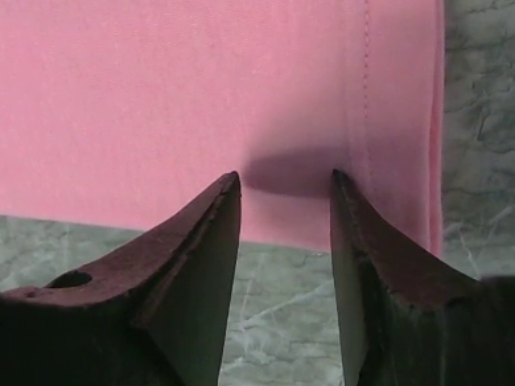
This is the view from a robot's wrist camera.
the pinched pink cloth at pixel column 131, row 5 L/R: left
axial distance tip to the pinched pink cloth at pixel column 131, row 5: 3.8 cm
